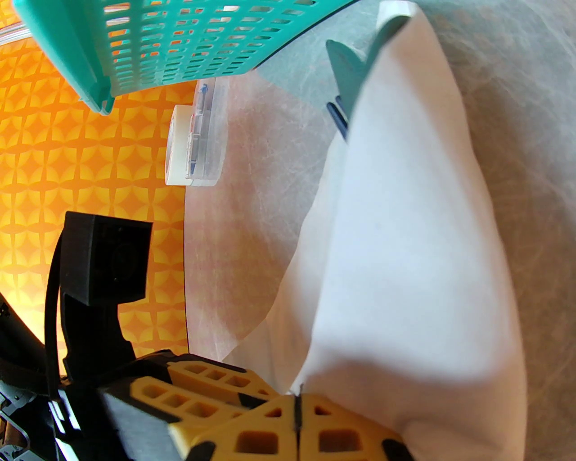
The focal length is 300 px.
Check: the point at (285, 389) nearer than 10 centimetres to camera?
no
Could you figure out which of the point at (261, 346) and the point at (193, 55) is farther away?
the point at (261, 346)
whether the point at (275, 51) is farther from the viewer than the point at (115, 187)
no
